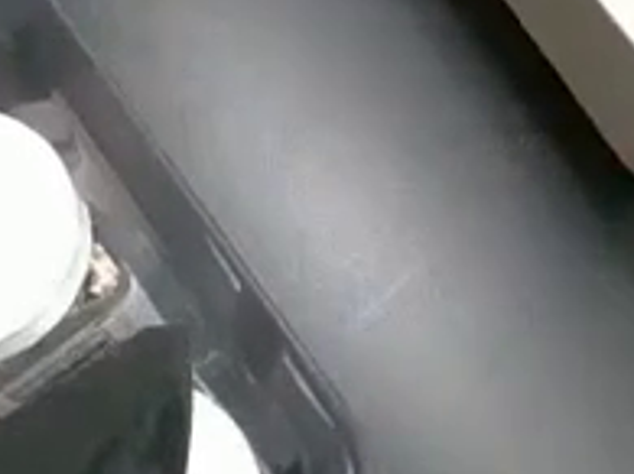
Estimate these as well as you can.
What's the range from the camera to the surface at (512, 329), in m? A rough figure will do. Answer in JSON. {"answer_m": 0.29}
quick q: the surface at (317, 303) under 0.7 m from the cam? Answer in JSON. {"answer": true}
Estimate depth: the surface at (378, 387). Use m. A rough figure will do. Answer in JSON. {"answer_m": 0.29}
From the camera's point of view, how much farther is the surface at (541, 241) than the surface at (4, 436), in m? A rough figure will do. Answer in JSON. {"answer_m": 0.22}
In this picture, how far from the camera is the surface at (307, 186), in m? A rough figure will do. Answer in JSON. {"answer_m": 0.30}
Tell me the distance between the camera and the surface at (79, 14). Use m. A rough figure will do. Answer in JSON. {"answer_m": 0.31}
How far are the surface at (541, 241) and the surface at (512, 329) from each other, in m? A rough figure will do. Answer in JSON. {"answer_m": 0.03}
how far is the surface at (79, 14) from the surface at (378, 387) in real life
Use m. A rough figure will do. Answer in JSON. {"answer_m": 0.14}
